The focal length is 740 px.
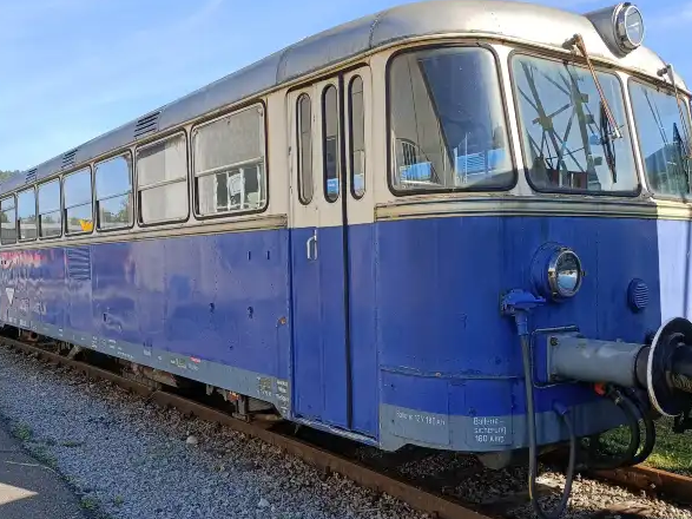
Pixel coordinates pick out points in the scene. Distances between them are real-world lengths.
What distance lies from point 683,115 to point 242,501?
4.00 meters

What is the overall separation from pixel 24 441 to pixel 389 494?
3794 mm

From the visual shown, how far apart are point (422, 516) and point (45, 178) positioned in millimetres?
7824

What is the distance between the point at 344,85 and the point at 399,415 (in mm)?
1922

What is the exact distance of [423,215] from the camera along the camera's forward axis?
389cm

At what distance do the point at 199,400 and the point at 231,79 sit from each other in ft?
12.3

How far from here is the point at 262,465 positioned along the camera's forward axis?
579 cm

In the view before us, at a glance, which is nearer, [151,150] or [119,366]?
[151,150]

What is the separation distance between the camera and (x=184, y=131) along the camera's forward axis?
616 cm

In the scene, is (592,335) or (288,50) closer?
(592,335)

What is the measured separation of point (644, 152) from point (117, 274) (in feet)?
17.6

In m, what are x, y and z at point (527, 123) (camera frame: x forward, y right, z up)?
(3.97, 0.98, 0.73)

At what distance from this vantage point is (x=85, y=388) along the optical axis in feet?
30.5

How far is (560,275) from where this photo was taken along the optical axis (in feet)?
12.5

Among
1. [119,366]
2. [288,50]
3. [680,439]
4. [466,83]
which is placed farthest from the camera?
[119,366]

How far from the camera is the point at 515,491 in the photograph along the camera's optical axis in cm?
486

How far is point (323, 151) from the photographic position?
4.57m

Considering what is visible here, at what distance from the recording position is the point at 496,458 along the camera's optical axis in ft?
13.1

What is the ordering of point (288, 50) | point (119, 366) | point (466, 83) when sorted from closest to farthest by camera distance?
point (466, 83)
point (288, 50)
point (119, 366)

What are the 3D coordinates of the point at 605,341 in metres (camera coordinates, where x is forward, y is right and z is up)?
(3.84, 1.36, -0.43)

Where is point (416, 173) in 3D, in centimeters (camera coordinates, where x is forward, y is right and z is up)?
(399, 38, 46)

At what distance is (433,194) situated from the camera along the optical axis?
3866mm

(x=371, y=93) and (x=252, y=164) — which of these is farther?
(x=252, y=164)
